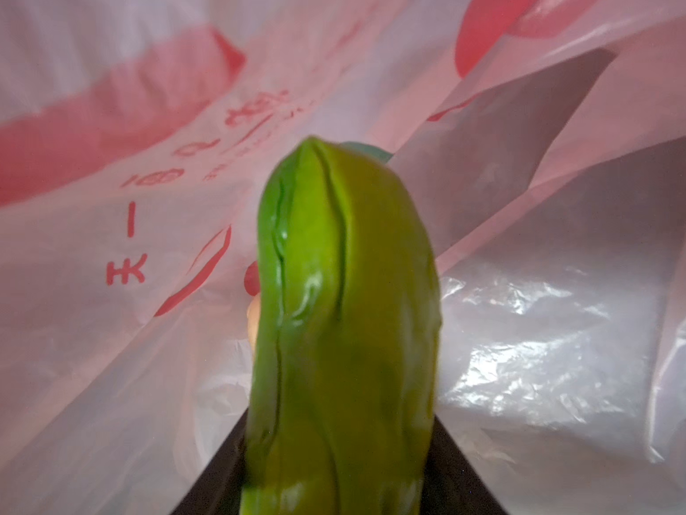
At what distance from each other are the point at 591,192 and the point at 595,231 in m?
0.018

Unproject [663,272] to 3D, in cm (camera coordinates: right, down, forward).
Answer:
(14.6, 0.6, 14.2)

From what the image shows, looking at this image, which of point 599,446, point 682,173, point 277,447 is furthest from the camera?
point 599,446

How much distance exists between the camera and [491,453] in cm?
18.4

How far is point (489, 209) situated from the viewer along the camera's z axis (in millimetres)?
176

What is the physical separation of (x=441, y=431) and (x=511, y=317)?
0.122 meters

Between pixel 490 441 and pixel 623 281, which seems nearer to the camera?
pixel 623 281

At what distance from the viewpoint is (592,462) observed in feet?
0.524

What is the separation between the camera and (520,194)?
0.550 feet

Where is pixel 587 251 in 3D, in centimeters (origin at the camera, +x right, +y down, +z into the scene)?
(12.3, -0.3, 15.5)

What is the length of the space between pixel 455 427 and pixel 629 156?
166 mm

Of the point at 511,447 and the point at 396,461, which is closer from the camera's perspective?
the point at 396,461

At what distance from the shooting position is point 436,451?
0.227ft

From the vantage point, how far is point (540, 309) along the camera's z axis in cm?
16.7

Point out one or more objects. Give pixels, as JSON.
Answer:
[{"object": "elongated yellow-green fruit", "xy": [343, 314]}]

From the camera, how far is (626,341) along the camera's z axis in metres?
0.150

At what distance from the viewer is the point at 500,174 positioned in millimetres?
171

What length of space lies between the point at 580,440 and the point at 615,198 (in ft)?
0.383
